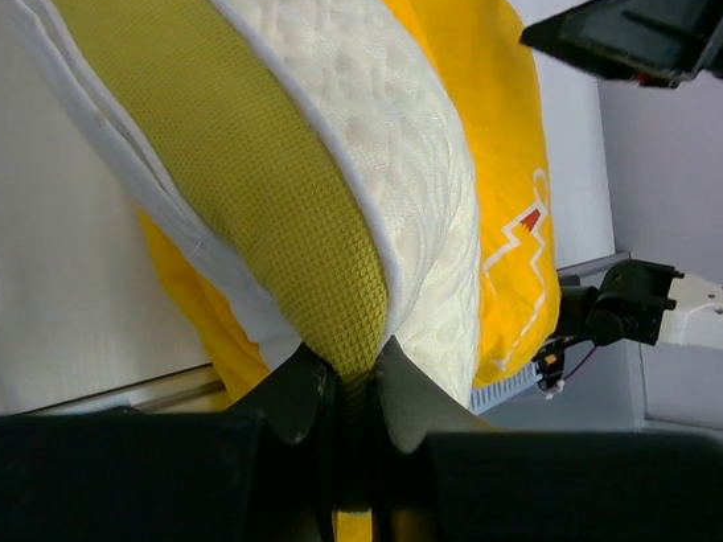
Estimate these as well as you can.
**Please tell me the depth of the surface at (201, 17) as seen from the camera.
[A] 1 inch
[B] 5 inches
[C] 10 inches
[D] 2 inches**
[B] 5 inches

**distance camera the surface at (691, 413)
[A] 112 inches
[B] 33 inches
[C] 60 inches**
[B] 33 inches

**What's the distance from my viewpoint to the surface at (636, 38)?
[A] 12 inches
[B] 6 inches**
[A] 12 inches

**Estimate depth: the surface at (646, 308).
[A] 21 inches
[B] 12 inches**
[A] 21 inches

